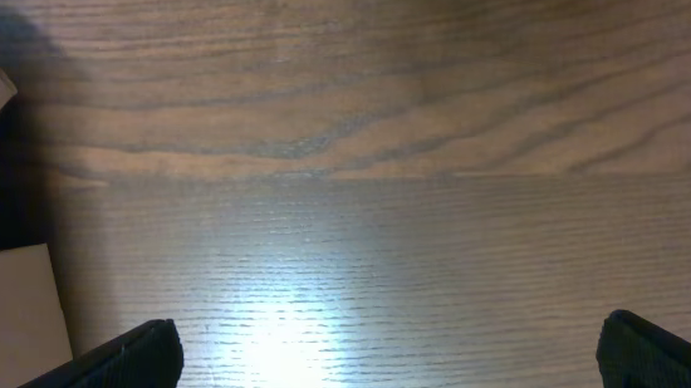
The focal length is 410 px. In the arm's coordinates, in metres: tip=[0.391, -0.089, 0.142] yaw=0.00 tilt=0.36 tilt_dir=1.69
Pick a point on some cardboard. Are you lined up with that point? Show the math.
Cardboard: at (24, 347)
Going straight down, the gripper lands at: (389, 239)
Error right in the picture ≈ -0.209 m
Error up in the picture ≈ -0.060 m
Picture right, in the arm's axes = (cos(yaw), sin(yaw)) = (cos(0.00), sin(0.00)) = (1.000, 0.000)
Picture up, in the arm's axes = (-sin(yaw), cos(yaw)) = (0.000, 1.000)
Move = error right · picture right + error up · picture up = -0.209 · (1.000, 0.000) + (-0.060) · (0.000, 1.000) = (-0.209, -0.060) m
Goal = tip + move = (0.391, -0.089) + (-0.209, -0.060) = (0.182, -0.149) m
Distance to move = √((-0.209)² + (-0.060)²) = 0.217 m
Lined up (within 0.02 m)? 0.217 ≥ 0.02, so no
